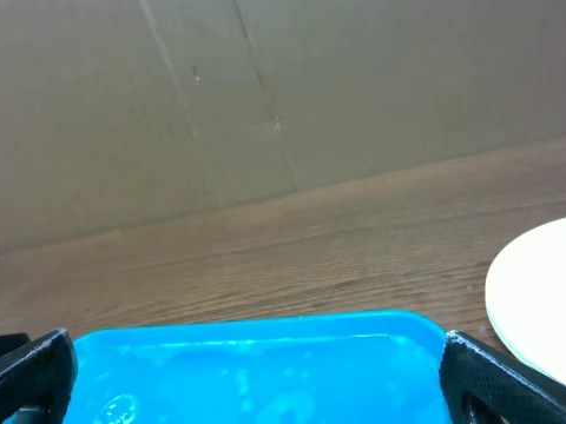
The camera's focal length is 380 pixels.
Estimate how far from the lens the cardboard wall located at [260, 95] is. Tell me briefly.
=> Somewhere near 0.593 m.
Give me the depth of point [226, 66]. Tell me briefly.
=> Its depth is about 0.581 m.
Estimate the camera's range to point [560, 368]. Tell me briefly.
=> 0.255 m, roughly.
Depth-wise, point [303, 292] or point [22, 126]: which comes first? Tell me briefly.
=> Should be point [303, 292].
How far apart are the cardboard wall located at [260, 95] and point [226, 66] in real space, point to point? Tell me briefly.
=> approx 0.067 m
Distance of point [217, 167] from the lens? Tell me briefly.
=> Approximately 0.667 m.
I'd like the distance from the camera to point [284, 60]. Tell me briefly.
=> Depth: 0.560 m.
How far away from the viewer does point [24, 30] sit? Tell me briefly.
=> Depth: 0.620 m.
